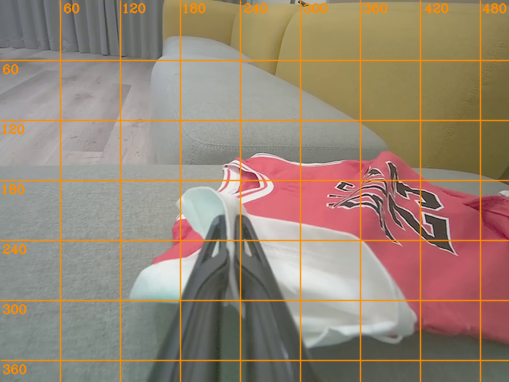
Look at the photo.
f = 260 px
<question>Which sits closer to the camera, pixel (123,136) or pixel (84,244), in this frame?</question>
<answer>pixel (84,244)</answer>
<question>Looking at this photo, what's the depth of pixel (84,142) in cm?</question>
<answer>approx. 109 cm</answer>
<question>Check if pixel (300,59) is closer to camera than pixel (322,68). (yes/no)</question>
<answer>no</answer>
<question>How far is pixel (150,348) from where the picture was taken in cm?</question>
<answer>approx. 13 cm</answer>
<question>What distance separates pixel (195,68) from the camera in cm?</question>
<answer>approx. 97 cm</answer>
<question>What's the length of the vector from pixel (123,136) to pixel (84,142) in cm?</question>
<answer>approx. 18 cm</answer>
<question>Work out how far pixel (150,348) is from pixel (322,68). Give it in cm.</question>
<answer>approx. 117 cm</answer>
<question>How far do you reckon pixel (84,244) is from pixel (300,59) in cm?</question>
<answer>approx. 131 cm</answer>
